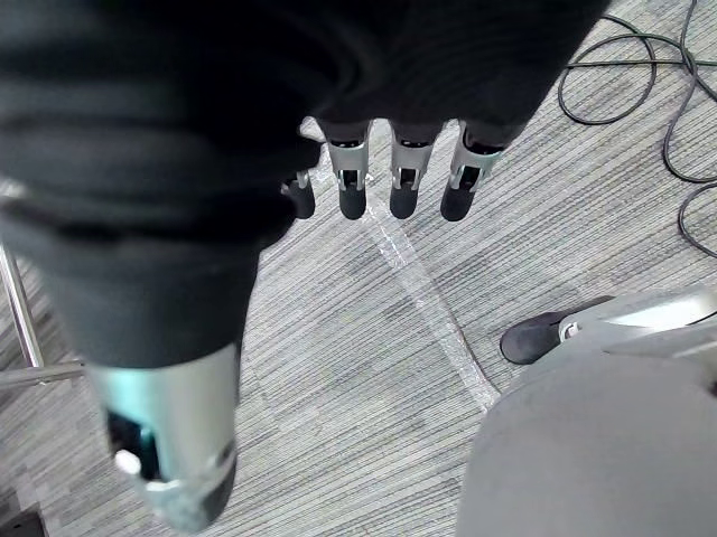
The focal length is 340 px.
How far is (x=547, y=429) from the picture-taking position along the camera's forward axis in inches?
6.61

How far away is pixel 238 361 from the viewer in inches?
2.66

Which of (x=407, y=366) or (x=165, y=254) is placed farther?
(x=407, y=366)

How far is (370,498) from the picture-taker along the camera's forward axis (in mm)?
628

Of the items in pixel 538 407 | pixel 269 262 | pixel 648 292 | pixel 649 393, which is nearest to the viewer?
pixel 649 393

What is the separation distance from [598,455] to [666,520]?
3.3 cm

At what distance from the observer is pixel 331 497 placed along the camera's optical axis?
655mm

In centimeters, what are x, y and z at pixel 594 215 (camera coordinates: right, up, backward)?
(38.4, 10.5, -53.1)

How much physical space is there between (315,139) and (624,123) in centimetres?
67.1

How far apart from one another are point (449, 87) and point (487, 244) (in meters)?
0.551

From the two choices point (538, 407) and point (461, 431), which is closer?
point (538, 407)

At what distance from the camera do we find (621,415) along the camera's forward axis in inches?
5.89

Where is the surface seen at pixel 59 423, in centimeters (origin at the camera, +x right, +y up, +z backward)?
(-79.8, -39.0, -92.5)

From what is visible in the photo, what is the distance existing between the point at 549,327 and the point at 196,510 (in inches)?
20.90

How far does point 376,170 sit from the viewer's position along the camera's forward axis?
650 mm

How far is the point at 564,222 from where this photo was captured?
1.781 feet

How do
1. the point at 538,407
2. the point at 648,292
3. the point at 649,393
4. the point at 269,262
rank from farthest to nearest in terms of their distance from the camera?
the point at 269,262 > the point at 648,292 > the point at 538,407 > the point at 649,393

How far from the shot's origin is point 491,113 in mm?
82

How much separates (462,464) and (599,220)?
17.93 inches

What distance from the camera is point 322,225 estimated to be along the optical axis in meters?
0.680

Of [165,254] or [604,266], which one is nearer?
[165,254]

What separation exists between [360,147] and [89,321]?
11.1cm

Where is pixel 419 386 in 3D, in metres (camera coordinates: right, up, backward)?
(0.125, -0.187, -0.605)
